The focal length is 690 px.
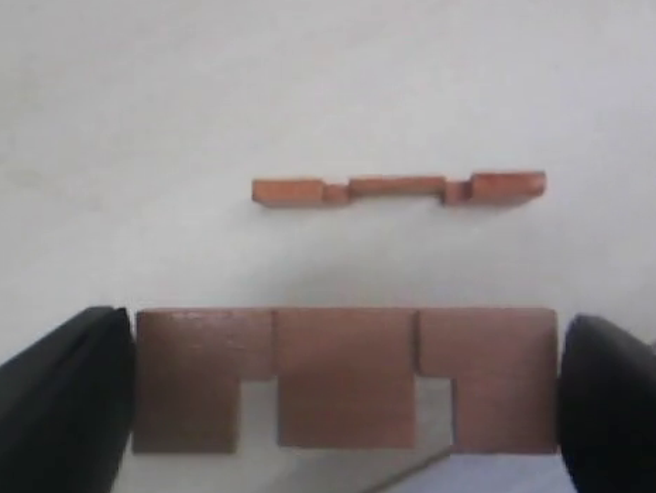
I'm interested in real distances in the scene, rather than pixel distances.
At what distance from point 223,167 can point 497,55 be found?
0.282 ft

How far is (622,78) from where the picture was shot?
0.194 metres

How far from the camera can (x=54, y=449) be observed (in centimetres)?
9.4

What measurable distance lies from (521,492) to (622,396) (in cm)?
10.1

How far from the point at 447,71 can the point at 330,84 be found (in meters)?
0.034

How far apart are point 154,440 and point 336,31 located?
127 millimetres

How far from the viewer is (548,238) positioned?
0.192m

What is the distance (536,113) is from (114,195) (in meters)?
0.124

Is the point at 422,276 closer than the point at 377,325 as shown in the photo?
No

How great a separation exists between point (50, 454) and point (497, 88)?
5.99 inches

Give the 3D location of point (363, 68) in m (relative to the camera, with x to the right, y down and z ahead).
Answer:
(0.010, -0.052, 0.201)

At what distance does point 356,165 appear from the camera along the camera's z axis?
199 millimetres

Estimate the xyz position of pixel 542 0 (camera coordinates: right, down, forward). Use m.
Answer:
(0.063, -0.072, 0.198)

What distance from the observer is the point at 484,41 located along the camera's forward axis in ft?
0.651

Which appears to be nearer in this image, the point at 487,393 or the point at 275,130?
the point at 487,393

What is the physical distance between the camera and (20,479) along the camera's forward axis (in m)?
0.085

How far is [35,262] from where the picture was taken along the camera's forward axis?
0.205m

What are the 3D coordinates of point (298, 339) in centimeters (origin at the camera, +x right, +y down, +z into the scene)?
(-0.5, 1.7, 13.0)

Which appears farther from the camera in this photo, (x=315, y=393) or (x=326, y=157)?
(x=326, y=157)

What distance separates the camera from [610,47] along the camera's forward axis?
0.640 feet

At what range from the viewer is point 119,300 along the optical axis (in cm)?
20.2
